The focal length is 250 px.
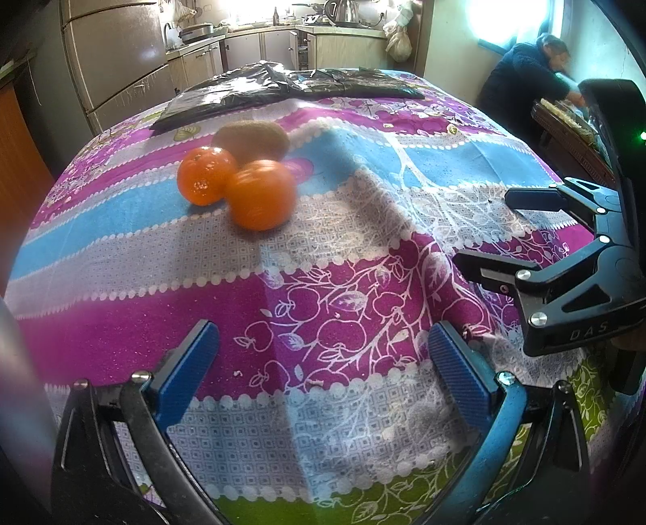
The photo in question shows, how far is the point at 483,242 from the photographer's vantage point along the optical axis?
0.473 feet

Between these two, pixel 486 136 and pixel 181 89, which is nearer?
pixel 486 136

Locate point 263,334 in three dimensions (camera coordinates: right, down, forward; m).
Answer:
(-0.026, 0.036, 0.110)

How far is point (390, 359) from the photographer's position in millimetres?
103

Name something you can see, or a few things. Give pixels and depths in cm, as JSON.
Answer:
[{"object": "tablecloth", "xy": [362, 251], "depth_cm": 14.0}, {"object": "kiwi", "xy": [250, 139], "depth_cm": 16.4}]

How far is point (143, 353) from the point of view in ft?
0.332

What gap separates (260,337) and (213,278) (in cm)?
4.5

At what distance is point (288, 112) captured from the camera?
0.804 feet

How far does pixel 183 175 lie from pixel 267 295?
0.329 ft

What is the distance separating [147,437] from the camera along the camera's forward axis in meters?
0.040

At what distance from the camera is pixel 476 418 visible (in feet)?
0.180

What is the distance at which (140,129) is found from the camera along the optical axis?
28.6 centimetres

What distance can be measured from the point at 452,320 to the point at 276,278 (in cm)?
9.1

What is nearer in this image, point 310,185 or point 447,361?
point 447,361

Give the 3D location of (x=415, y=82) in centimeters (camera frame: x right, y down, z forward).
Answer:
(20.0, -36.5, 39.3)

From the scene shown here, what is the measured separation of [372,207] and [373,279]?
4.6 cm

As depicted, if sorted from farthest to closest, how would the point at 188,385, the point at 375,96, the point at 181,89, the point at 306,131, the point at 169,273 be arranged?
the point at 181,89, the point at 375,96, the point at 306,131, the point at 169,273, the point at 188,385

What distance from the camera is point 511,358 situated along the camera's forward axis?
8.6 centimetres
